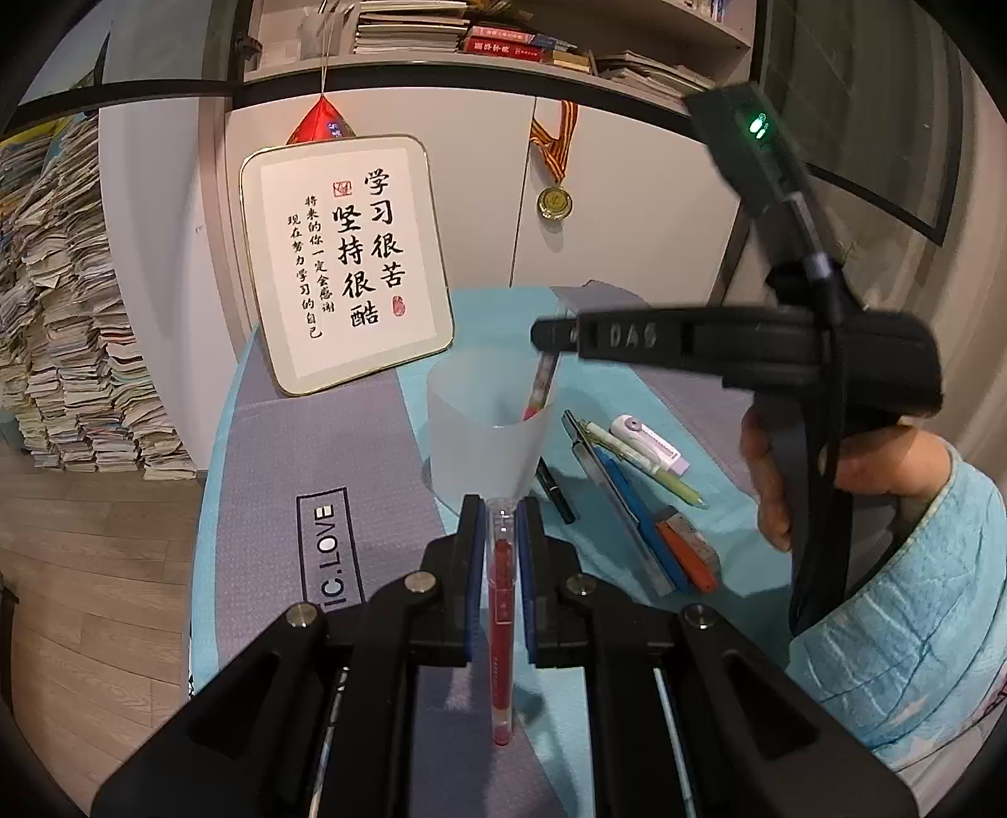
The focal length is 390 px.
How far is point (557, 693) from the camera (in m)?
0.172
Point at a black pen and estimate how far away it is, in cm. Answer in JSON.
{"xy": [547, 481], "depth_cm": 28.6}
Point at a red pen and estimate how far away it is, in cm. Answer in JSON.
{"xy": [501, 546], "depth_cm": 11.2}
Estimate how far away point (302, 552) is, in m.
0.217
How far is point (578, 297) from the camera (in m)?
0.560
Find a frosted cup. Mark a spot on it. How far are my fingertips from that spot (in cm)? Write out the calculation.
Where the fingertips would meet: at (504, 511), depth ≈ 13.1 cm
Frosted cup: at (484, 452), depth ≈ 20.8 cm
Ahead = object depth − fingertip depth = 20.8 − 13.1 = 7.7 cm
Right of the fingertips ≈ -1.1 cm
Down from the fingertips ≈ -1.2 cm
Straight-line distance = √(ahead² + right² + down²) = √(7.7² + (-1.1)² + (-1.2)²) = 7.9 cm
